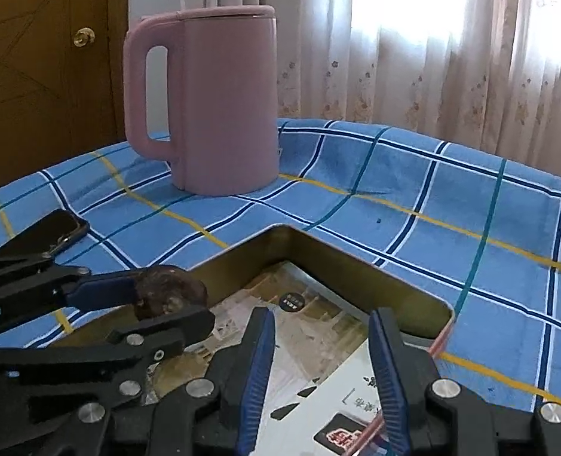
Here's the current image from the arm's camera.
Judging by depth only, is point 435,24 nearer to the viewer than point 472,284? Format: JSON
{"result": false}
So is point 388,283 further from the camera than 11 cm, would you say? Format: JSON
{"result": true}
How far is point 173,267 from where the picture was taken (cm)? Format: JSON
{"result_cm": 18.2}
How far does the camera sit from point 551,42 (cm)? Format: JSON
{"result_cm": 122.5}
